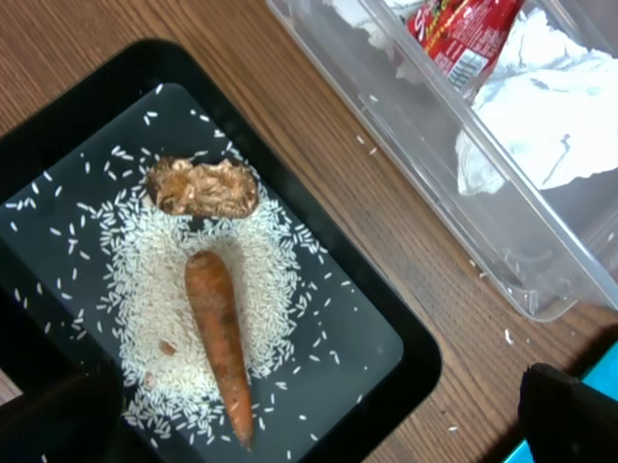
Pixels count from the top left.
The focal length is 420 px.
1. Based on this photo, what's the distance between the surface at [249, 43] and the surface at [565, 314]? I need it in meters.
0.303 m
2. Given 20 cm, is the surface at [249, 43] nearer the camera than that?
No
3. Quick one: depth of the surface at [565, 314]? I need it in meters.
0.305 m
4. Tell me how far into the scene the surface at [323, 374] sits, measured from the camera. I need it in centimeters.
27.8 cm
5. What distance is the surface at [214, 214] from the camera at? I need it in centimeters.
26.1 cm
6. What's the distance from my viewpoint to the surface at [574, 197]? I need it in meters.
0.309 m
